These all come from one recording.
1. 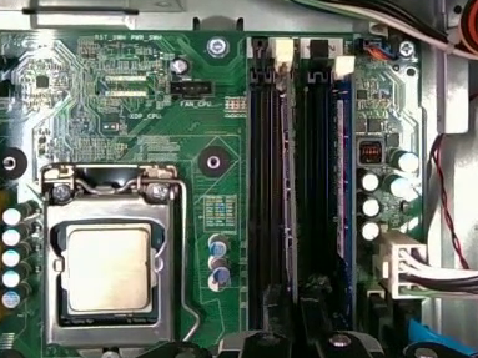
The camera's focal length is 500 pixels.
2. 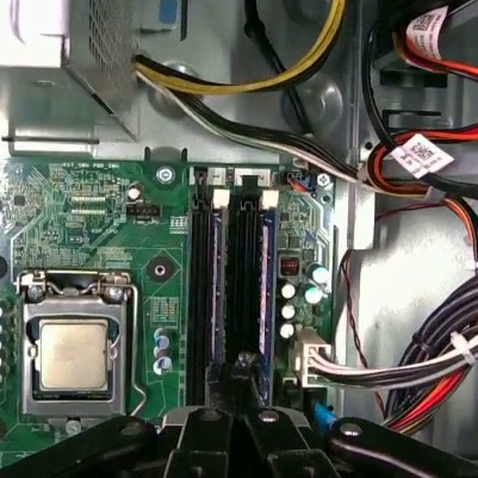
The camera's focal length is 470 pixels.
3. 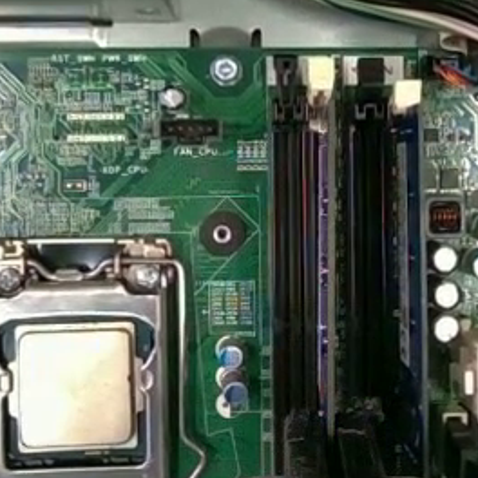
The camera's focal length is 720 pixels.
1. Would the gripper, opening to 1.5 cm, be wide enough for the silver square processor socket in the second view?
No
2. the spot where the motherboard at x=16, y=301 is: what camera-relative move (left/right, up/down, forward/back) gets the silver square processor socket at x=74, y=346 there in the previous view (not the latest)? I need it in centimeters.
Left 2.7 cm / up 1.9 cm / forward 0.2 cm
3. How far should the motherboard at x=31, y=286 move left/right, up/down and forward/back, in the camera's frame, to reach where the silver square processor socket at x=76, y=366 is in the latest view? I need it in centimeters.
Right 1.2 cm / down 2.0 cm / back 0.1 cm
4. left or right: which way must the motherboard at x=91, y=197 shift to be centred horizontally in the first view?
Right
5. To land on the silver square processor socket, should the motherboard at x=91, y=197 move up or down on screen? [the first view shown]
Down
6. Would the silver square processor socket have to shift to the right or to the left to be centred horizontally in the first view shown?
Right
